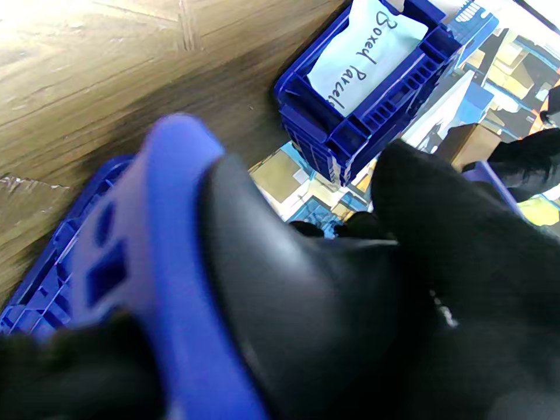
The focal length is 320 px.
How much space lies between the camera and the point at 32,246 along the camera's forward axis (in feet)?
0.993

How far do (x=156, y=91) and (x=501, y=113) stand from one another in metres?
0.920

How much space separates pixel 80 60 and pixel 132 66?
40 mm

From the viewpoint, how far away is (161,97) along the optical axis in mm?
283

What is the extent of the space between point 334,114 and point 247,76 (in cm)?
11.3

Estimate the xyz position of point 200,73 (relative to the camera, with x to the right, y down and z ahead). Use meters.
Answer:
(-0.076, -0.131, 0.302)

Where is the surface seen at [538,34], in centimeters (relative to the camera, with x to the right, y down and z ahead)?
(82.6, -56.2, 102.0)

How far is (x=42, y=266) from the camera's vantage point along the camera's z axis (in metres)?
0.289

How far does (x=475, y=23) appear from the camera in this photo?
0.962 meters

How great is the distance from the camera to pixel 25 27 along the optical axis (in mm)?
165

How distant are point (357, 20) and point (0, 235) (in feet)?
1.428

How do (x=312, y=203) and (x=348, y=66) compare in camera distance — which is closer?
(x=348, y=66)

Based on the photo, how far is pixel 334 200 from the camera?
67.3cm

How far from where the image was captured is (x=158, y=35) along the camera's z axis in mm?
232

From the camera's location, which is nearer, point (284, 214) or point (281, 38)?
point (281, 38)

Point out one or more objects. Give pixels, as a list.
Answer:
- scanner (219, 280)

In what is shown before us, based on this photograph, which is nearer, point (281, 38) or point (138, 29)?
point (138, 29)

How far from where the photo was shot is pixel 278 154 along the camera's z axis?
70.8 centimetres
